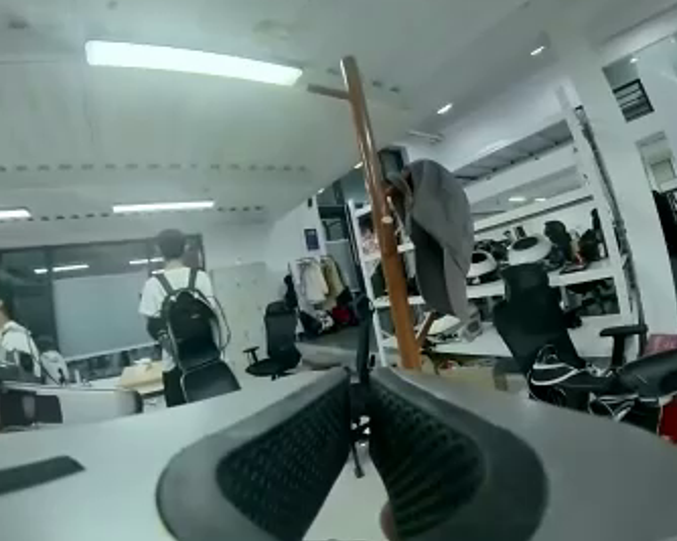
the garment @ (440,227) depth (from camera): 0.45 m
the spot at pixel (392,298) vs the spot at pixel (240,69) farther: the spot at pixel (240,69)
the stand @ (388,252) range from camera: 0.51 m
est. distance the stand @ (388,252) to the garment @ (440,227): 0.10 m
distance camera to the spot at pixel (428,15): 1.58 m
depth to the spot at pixel (282,175): 4.11 m
